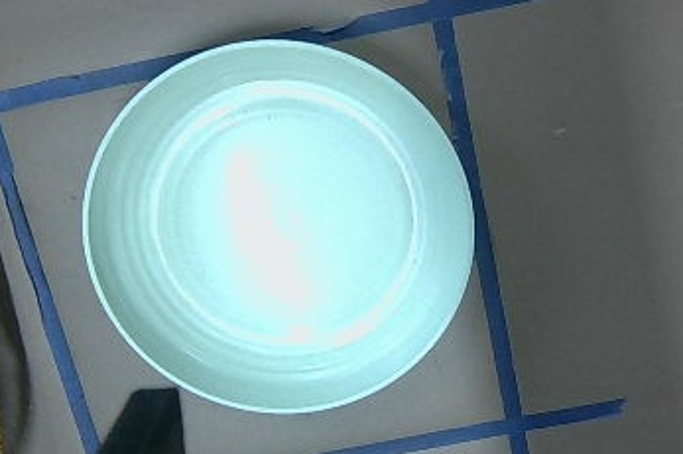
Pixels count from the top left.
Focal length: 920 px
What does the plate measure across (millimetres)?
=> 197 millimetres
